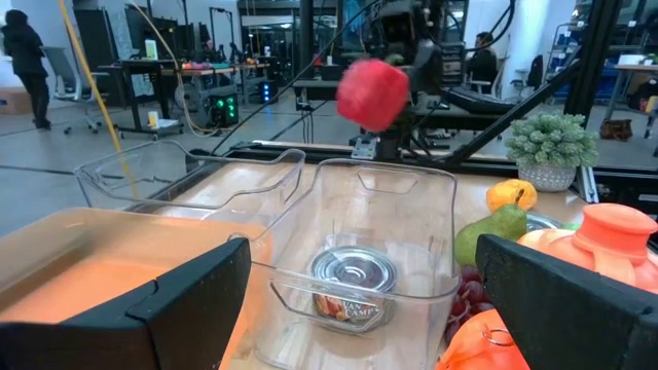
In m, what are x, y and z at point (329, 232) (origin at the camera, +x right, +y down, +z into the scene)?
(-0.003, 0.061, 0.465)

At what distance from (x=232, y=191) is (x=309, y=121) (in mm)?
806

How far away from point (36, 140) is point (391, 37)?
15.319 ft

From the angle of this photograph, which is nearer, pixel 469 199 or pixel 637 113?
pixel 469 199

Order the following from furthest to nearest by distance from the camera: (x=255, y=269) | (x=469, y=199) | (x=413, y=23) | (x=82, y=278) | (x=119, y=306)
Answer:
(x=469, y=199) > (x=413, y=23) > (x=82, y=278) > (x=255, y=269) > (x=119, y=306)

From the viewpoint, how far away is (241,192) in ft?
1.939

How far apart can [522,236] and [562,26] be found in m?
4.368

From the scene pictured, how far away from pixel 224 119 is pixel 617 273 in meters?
4.487

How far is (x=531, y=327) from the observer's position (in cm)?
8.1

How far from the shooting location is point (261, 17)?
421.7 centimetres

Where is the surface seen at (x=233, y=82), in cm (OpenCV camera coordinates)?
(-129.1, -140.2, 437.5)

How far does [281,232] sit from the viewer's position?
0.428 m

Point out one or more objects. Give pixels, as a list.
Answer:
- clear bin (386, 220)
- pepper (372, 94)

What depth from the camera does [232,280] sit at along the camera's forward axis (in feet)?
0.300

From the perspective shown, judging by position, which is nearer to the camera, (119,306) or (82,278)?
(119,306)

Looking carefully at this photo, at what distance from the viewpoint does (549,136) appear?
1.883ft

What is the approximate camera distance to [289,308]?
1.037 ft

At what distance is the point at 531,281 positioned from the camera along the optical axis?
0.265ft
